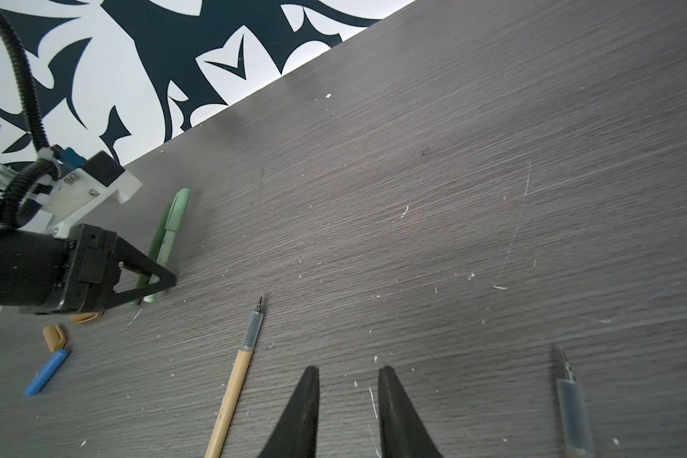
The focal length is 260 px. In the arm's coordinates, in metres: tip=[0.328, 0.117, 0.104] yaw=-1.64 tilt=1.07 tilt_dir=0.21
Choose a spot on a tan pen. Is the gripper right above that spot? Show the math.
Tan pen: pixel (232, 396)
Going straight down, the gripper lands at: (411, 385)
Error right in the picture ≈ -0.144 m
Error up in the picture ≈ -0.005 m
Picture right, in the arm's axes = (cos(yaw), sin(yaw)) = (cos(-1.64), sin(-1.64)) = (-0.069, -0.998)
Picture up, in the arm's axes = (-sin(yaw), cos(yaw)) = (0.998, -0.069)
Move = error right * picture right + error up * picture up = -0.144 * (-0.069, -0.998) + (-0.005) * (0.998, -0.069) = (0.005, 0.144) m
Target = tip + move = (0.328, 0.117) + (0.005, 0.144) = (0.333, 0.261) m
Distance to move = sqrt(0.005^2 + 0.144^2) = 0.144 m
Lined up (within 0.02 m)? 0.144 >= 0.02, so no
